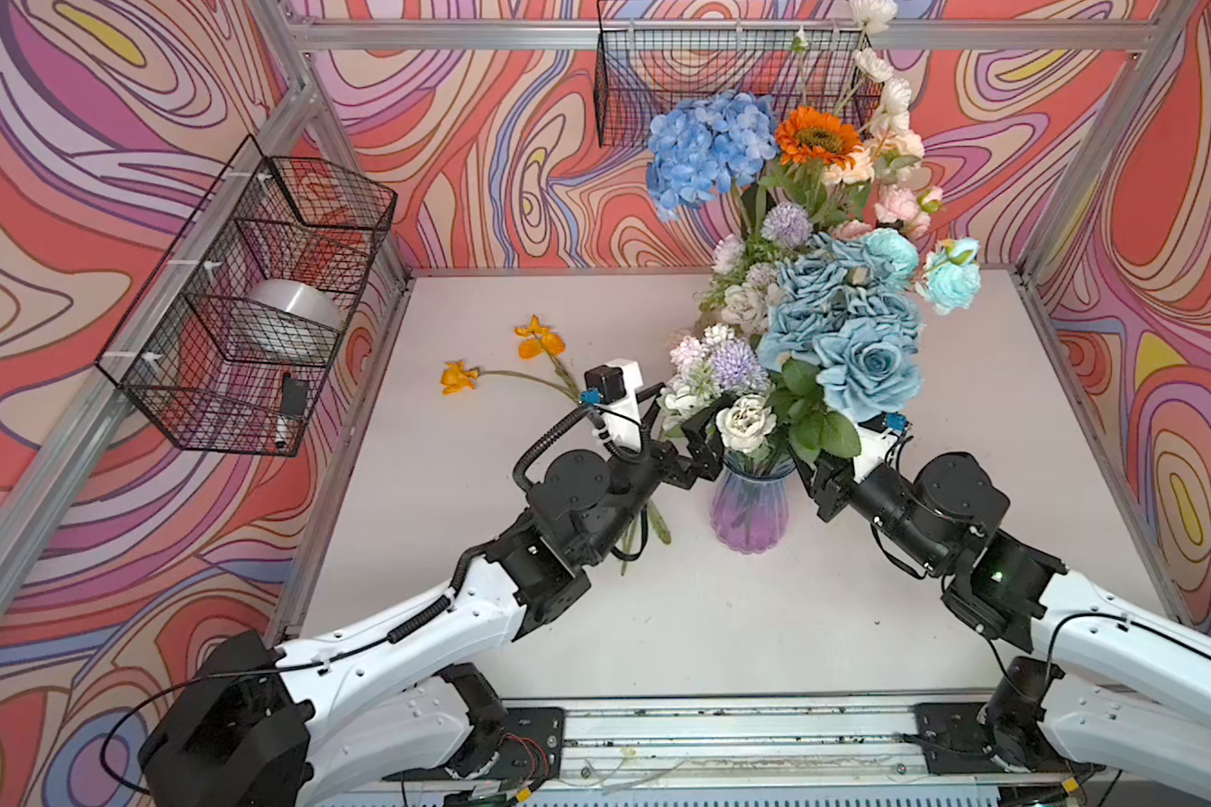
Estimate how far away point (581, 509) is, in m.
0.547
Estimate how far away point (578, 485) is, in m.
0.559
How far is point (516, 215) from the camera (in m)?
1.187
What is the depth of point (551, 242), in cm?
123.5
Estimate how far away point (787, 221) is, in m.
0.817
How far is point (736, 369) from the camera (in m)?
0.690
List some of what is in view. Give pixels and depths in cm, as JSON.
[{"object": "cream pink rose stem", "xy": [897, 155], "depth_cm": 85.5}, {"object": "blue hydrangea stem", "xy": [695, 153], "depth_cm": 72.6}]
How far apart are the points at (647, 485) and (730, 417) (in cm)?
10.7
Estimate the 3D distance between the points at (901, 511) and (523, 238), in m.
0.855
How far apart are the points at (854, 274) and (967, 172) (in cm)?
63.9
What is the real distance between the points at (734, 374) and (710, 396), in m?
0.038
